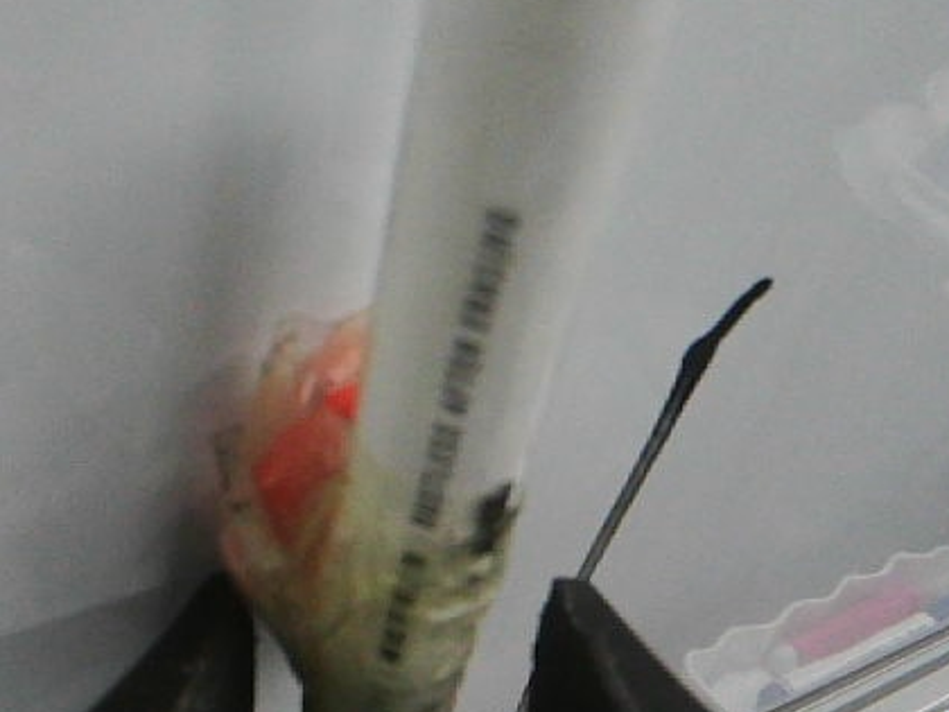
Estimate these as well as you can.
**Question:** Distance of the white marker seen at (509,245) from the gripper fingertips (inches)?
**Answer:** 2.2

